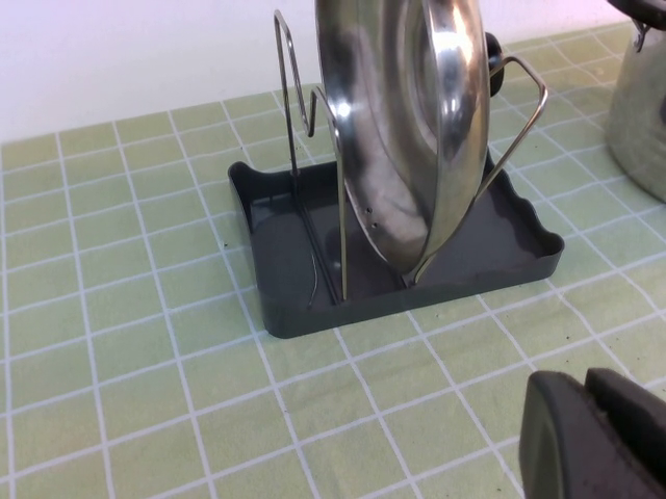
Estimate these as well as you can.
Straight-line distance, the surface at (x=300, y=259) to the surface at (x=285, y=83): 0.210 meters.
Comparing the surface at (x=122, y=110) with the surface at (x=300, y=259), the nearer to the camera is the surface at (x=300, y=259).
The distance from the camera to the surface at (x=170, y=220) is 0.465 meters.
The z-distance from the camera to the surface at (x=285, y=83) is 0.571 meters.
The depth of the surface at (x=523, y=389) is 0.361 meters.
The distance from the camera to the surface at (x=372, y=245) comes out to 0.443 meters.
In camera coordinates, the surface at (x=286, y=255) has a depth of 0.439 meters.
